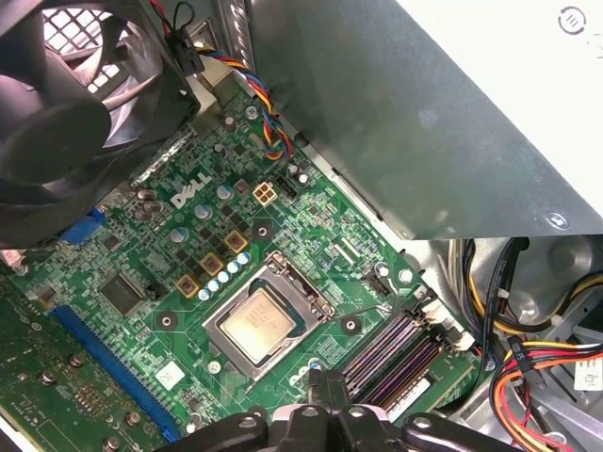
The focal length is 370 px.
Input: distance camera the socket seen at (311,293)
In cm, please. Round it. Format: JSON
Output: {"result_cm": 22}
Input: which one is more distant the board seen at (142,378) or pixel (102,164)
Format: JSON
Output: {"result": "board seen at (142,378)"}
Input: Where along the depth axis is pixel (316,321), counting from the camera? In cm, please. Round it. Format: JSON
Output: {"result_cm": 21}
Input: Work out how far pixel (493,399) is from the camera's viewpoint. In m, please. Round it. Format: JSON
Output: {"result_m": 0.20}
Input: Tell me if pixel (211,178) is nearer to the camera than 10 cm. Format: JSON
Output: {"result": false}
